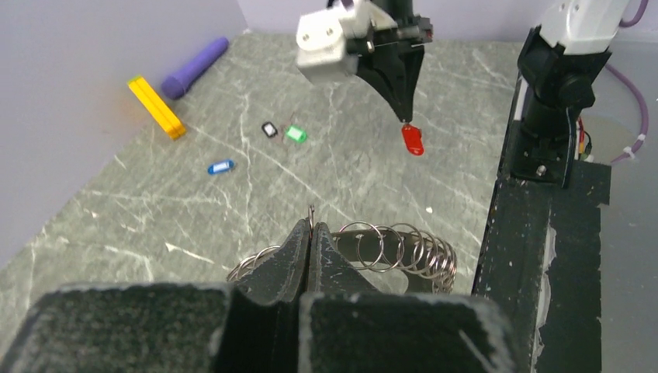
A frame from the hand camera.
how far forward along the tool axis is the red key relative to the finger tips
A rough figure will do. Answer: 22 centimeters.
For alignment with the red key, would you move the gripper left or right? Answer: Right.
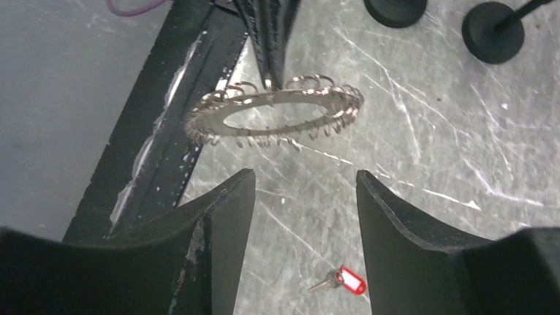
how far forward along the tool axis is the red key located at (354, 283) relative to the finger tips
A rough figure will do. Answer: 5 centimeters.
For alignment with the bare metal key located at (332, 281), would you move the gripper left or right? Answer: Right.
